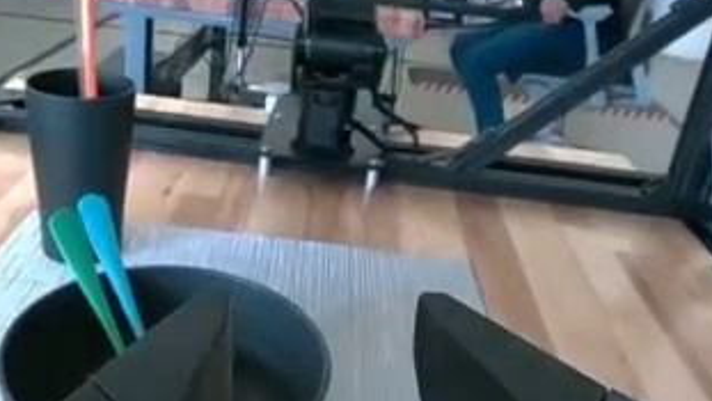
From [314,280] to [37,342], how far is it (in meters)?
0.24

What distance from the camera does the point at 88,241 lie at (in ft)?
1.27

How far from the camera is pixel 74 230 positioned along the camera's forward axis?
38.1cm

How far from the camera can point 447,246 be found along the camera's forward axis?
2.118 feet

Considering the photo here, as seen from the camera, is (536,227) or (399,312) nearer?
(399,312)

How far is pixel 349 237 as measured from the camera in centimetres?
63.2

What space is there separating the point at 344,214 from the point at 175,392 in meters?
0.60

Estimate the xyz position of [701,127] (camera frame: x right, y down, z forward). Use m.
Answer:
(0.327, -0.070, 0.748)

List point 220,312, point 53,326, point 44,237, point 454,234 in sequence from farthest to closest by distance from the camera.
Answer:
point 454,234 → point 44,237 → point 53,326 → point 220,312

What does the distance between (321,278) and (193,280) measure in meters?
0.17

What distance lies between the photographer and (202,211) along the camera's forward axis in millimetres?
640

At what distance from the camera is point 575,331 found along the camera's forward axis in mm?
549

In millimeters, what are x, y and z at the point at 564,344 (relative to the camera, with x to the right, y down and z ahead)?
(141, 100, 530)

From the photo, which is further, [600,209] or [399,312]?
[600,209]

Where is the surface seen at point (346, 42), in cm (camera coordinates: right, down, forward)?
(-1.1, -14.9, 70.6)

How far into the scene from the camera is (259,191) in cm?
69.8

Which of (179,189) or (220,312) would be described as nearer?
(220,312)

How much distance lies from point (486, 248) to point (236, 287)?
0.31 m

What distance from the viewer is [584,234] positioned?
0.71m

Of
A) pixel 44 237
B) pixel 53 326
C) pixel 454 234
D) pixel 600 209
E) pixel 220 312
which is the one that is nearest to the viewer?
pixel 220 312

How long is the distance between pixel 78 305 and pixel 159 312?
44mm

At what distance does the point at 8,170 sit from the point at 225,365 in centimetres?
64.3

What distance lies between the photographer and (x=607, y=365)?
514mm
